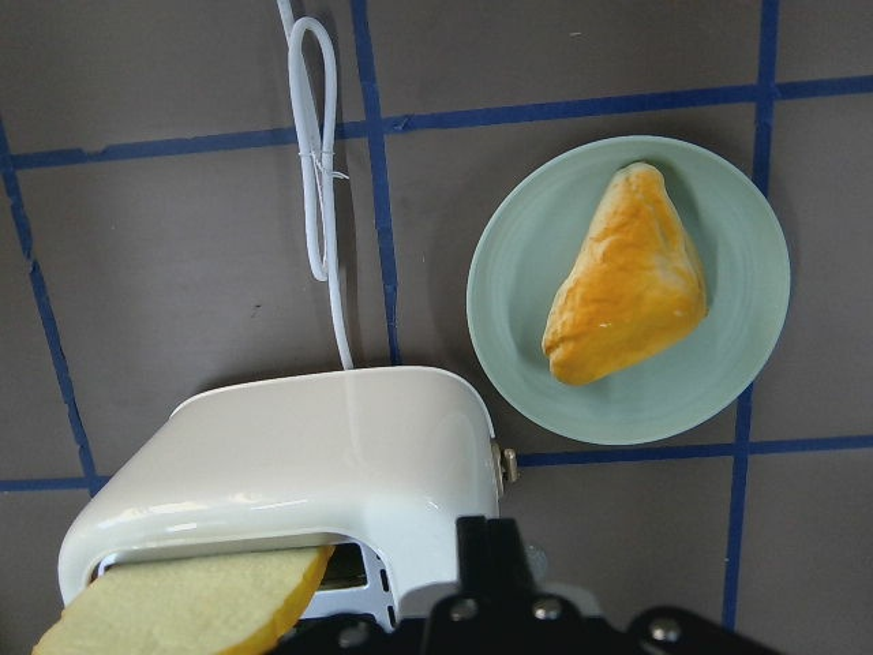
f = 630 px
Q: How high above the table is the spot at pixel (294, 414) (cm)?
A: It's 7.0 centimetres up.
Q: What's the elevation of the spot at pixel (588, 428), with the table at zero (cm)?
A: Its height is 1.8 centimetres.
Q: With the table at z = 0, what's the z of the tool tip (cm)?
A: The tips are 27.6 centimetres up.
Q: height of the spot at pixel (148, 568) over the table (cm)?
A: It's 16.1 centimetres up.
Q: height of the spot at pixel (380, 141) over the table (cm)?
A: It's 0.0 centimetres up.
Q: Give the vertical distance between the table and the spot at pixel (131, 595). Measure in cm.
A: Its height is 18.6 centimetres.
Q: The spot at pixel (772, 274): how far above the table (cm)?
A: It's 2.0 centimetres up.
